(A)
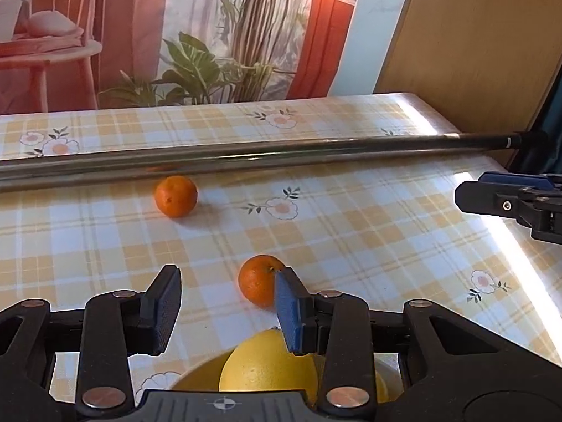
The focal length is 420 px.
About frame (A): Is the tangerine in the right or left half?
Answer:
Left.
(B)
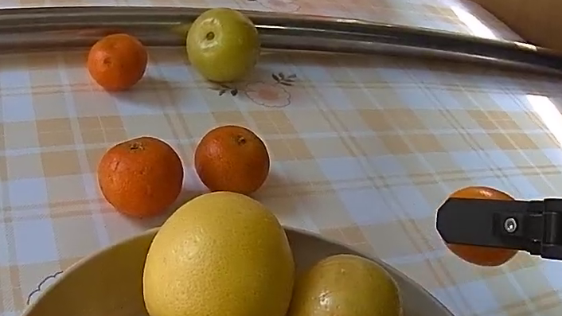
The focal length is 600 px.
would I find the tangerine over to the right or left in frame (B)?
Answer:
Left.
